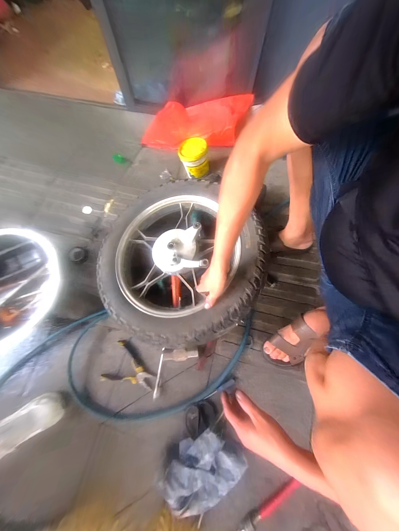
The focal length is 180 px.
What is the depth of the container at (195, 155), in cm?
78.2
